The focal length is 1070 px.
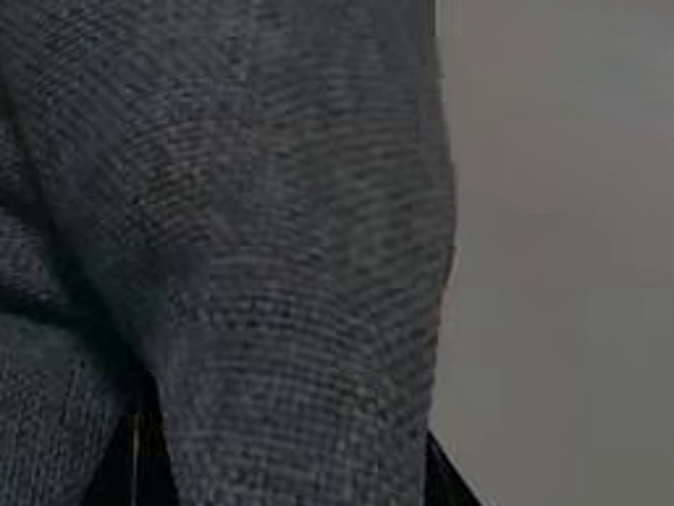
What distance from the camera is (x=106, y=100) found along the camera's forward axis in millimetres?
91

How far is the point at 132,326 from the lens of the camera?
0.09 meters

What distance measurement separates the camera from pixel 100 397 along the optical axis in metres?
0.10

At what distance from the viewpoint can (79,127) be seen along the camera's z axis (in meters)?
0.09

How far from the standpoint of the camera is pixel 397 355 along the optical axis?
0.08m

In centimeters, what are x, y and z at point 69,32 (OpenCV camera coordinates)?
(-2.4, -2.0, 9.5)

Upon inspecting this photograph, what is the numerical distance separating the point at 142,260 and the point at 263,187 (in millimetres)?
13

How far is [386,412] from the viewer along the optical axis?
0.244 ft

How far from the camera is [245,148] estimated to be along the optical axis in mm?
84

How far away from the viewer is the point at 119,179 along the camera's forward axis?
0.289 ft

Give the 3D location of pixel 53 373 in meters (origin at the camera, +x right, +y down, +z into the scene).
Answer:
(-0.028, 0.012, 0.102)

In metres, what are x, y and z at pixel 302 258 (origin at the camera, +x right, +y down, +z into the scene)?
(-0.003, 0.000, 0.078)

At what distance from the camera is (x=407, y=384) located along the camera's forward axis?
76mm

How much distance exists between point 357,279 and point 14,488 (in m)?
0.04
